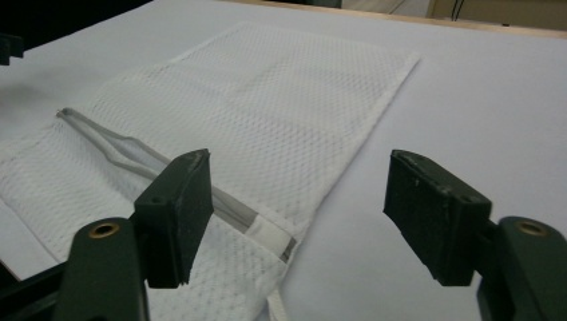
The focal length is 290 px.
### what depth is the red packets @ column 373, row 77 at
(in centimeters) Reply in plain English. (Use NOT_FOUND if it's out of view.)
NOT_FOUND

### Determine whether pixel column 443, row 72 is positioned farther from the camera than pixel column 444, row 280. Answer yes or no.
Yes.

### Point to the bag, then give the depth in centimeters. (Use NOT_FOUND if it's out of view.)
column 268, row 94, 31.0 cm

